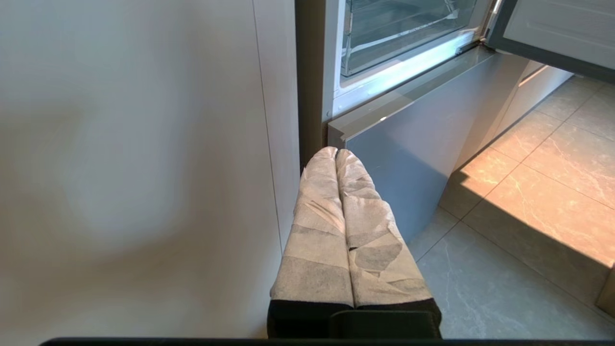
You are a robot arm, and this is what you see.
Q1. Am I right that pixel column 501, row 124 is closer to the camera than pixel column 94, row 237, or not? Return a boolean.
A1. false

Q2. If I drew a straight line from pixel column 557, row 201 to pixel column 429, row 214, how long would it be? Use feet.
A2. Estimated: 2.4 feet.

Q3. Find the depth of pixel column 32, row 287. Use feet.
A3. I'd say 1.3 feet.

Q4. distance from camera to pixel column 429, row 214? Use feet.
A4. It's about 4.1 feet away.

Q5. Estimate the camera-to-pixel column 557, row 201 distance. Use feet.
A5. About 4.8 feet.

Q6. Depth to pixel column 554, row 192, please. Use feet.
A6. Somewhere near 4.9 feet.

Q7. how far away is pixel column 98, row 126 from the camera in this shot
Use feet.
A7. Approximately 1.1 feet.

